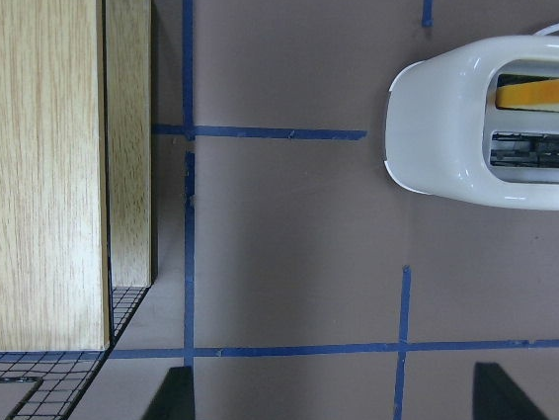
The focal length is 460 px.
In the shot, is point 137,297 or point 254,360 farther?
point 254,360

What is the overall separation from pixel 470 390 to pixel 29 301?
48.1 cm

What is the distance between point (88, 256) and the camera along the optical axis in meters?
0.298

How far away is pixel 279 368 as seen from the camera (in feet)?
1.677

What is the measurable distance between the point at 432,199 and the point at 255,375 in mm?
276

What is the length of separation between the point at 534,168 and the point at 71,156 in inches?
12.91

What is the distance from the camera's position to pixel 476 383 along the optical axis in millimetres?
141

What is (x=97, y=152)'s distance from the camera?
29.1cm

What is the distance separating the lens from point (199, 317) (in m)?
0.494

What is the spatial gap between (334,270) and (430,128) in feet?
0.654

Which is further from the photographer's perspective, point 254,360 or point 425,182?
point 254,360

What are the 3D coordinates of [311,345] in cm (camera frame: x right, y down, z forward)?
(3.6, 15.1, 51.0)

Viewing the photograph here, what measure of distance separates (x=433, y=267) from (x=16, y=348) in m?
0.402

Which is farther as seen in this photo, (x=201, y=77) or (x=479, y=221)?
(x=479, y=221)

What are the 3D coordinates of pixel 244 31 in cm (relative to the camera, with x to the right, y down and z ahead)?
(-3.5, -17.8, 45.5)

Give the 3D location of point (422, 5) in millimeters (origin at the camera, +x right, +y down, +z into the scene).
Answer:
(147, -211, 466)

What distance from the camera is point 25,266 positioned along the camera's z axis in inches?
11.66

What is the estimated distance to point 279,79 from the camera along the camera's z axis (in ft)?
1.526

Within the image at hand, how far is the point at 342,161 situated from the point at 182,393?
1.236 feet

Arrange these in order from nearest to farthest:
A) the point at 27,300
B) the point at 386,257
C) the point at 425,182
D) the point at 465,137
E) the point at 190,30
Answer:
1. the point at 27,300
2. the point at 465,137
3. the point at 425,182
4. the point at 190,30
5. the point at 386,257

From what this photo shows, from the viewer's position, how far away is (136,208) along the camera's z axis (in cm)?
45.4

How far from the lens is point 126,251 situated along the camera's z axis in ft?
1.511

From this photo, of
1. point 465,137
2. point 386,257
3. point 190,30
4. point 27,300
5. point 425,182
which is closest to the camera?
point 27,300
